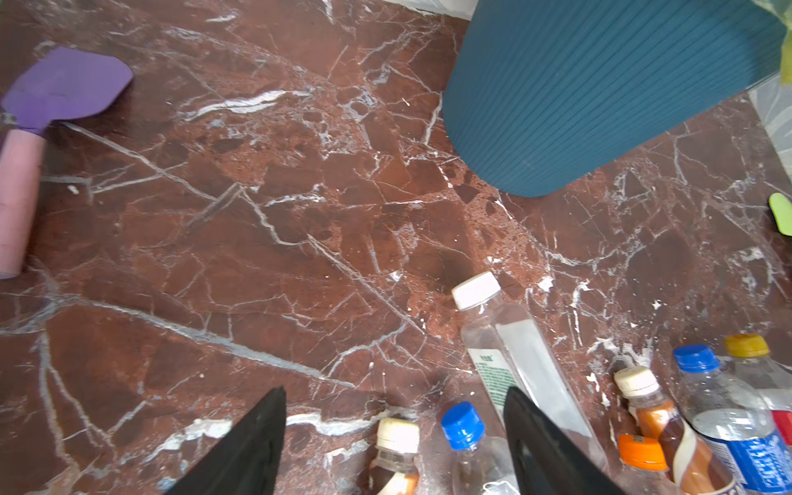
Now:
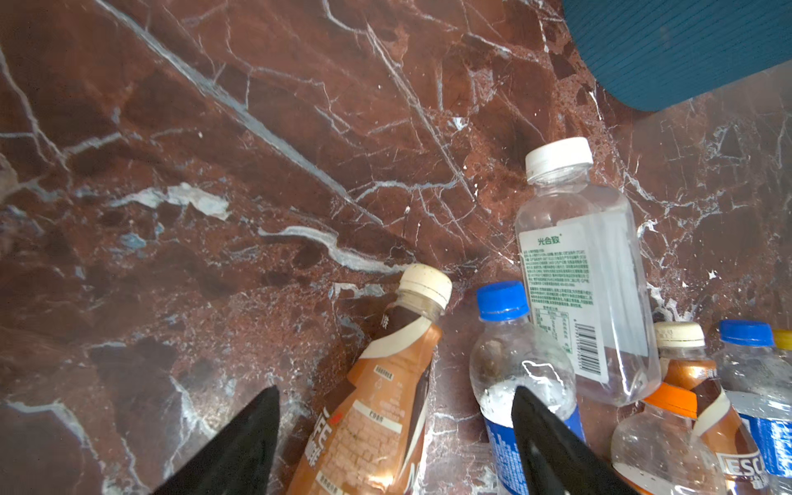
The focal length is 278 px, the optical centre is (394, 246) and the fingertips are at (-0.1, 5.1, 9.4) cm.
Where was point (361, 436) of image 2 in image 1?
out of view
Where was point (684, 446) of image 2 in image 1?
out of view
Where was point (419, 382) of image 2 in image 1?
out of view
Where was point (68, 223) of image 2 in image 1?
[118, 489]
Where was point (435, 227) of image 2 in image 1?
[398, 369]
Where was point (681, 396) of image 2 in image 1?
[648, 451]
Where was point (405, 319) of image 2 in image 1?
[383, 478]
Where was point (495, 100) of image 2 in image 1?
[420, 244]
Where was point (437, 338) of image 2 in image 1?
[414, 484]
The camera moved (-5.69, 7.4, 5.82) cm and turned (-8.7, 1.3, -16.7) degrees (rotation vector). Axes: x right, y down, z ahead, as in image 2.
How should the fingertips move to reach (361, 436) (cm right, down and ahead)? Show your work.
Same point in image 1: out of view, so can't triangulate
Depth ≈ 12.8 cm
Right of the camera ≈ -1.5 cm
Down from the camera ≈ 8.2 cm
Offset = (right, down, depth) − fingertips = (-1.5, 8.2, 12.8) − (-0.1, 5.1, 9.4) = (-1.4, 3.1, 3.4) cm
Between the fingers? no
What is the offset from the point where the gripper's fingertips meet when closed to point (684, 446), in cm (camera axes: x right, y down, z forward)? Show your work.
Same point in image 1: out of view, so can't triangulate
Depth ≈ 20.1 cm
Right of the camera ≈ 21.1 cm
Down from the camera ≈ 13.6 cm
Offset = (right, down, depth) − fingertips = (21.1, 13.6, 20.1) − (-0.1, 5.1, 9.4) = (21.2, 8.5, 10.7) cm
Between the fingers? no
